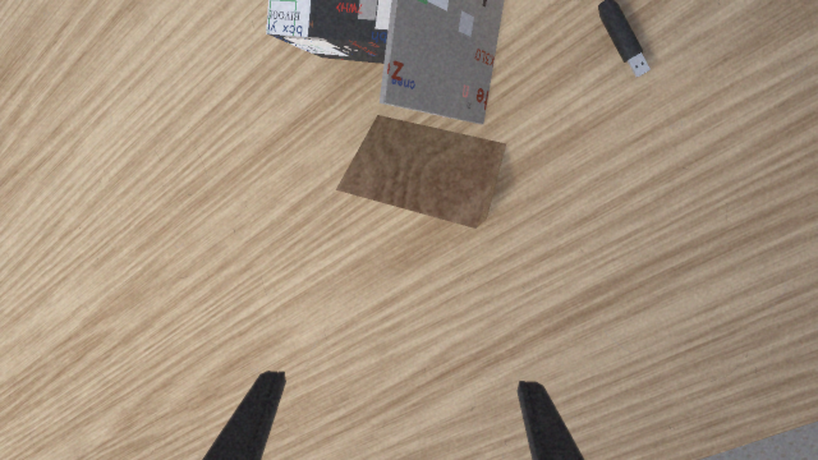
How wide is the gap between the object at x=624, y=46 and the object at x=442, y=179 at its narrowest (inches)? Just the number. 3.4
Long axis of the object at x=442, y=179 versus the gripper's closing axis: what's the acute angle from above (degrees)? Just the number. 11
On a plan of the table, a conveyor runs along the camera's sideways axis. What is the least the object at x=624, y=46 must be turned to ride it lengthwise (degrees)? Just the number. 61
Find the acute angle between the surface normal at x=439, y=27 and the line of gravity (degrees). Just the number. 66
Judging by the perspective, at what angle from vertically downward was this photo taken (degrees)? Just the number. 20
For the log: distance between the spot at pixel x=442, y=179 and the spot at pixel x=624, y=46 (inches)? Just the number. 5.4
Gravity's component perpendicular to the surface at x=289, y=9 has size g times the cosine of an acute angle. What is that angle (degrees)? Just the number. 0
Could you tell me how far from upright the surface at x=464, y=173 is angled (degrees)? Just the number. 49
